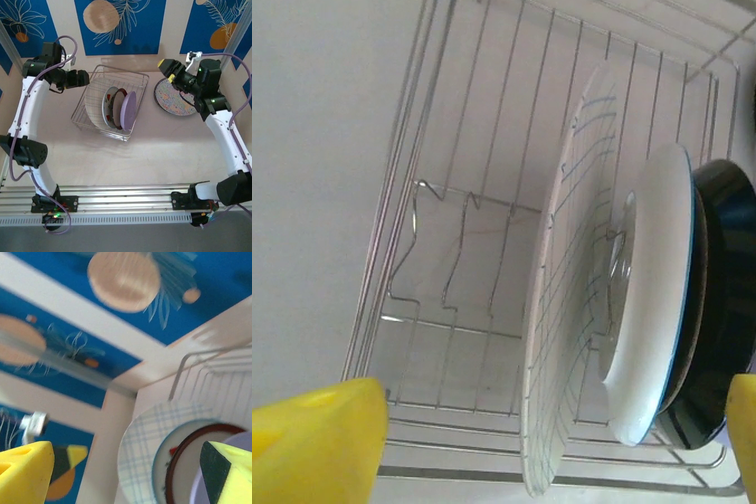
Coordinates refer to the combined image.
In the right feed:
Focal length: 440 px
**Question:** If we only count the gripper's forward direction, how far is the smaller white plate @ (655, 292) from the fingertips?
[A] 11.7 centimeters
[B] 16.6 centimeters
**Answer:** [A]

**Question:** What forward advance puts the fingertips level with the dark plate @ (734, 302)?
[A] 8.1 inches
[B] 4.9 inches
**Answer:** [B]

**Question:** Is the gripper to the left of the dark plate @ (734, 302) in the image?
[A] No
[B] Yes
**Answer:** [B]

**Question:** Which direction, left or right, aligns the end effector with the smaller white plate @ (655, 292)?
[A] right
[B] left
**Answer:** [A]

